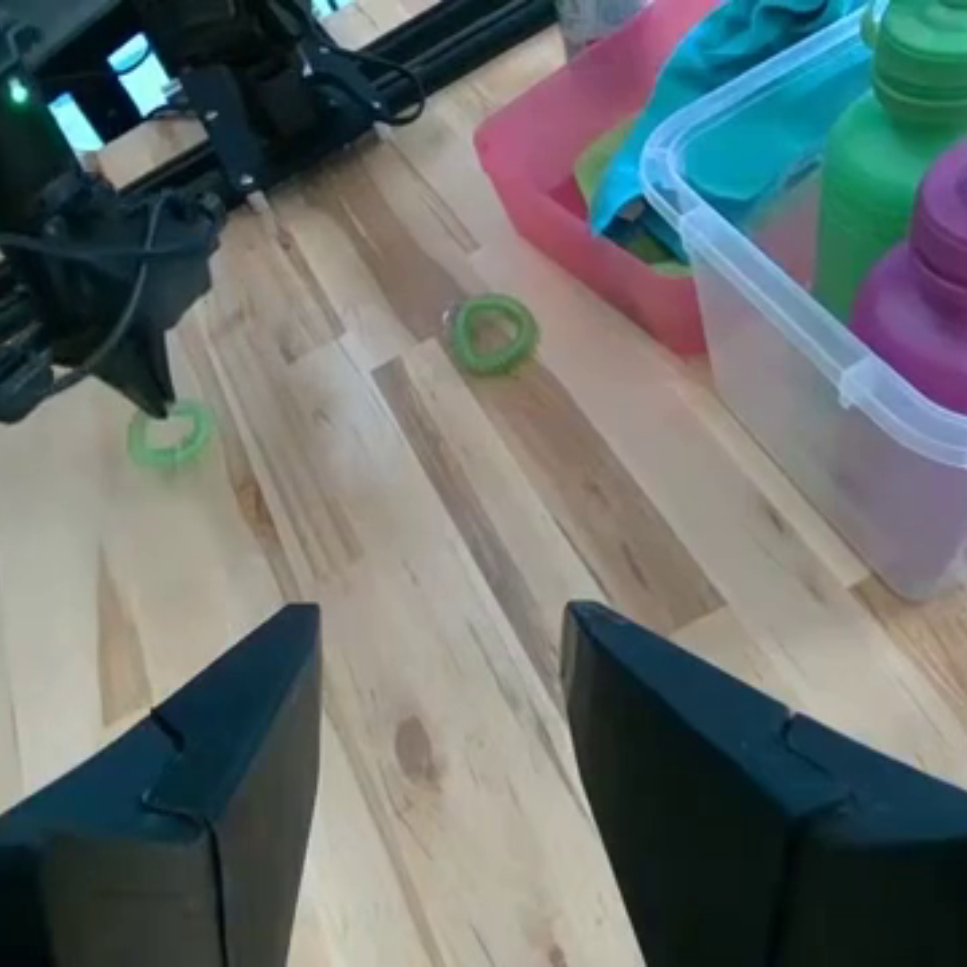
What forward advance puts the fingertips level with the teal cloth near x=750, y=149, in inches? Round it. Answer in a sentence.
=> Depth-wise, along the approach, the teal cloth near x=750, y=149 lies in front of the fingers by 11 inches.
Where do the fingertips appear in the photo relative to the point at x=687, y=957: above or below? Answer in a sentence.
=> The fingertips appear above the point at x=687, y=957 in the photo.
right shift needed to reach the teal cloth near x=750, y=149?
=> yes
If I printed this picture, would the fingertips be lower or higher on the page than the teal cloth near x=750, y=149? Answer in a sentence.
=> The fingertips are lower in the picture.
